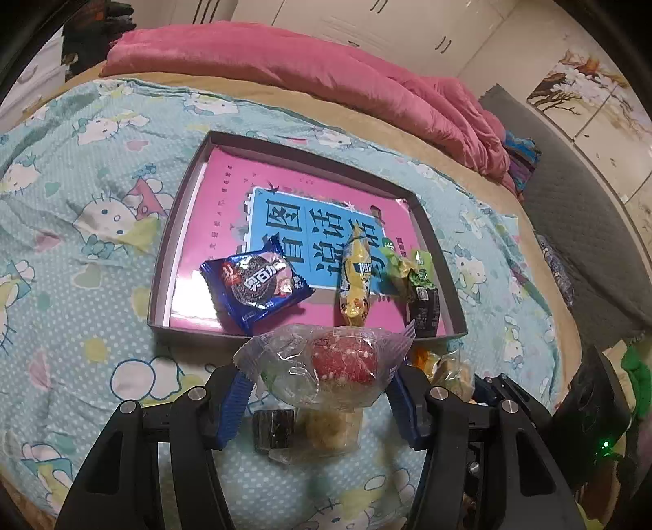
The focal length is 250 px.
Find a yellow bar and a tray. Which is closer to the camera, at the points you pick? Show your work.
Yellow bar: at (355, 281), depth ≈ 21.4 cm
Tray: at (163, 261), depth ≈ 15.4 cm
Compare the depths: 15.4 < 21.4
Answer: tray
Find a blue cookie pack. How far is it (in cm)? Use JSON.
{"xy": [255, 285], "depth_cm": 17.3}
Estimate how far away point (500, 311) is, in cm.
34.9
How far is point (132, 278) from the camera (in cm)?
15.5
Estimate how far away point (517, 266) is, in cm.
46.0
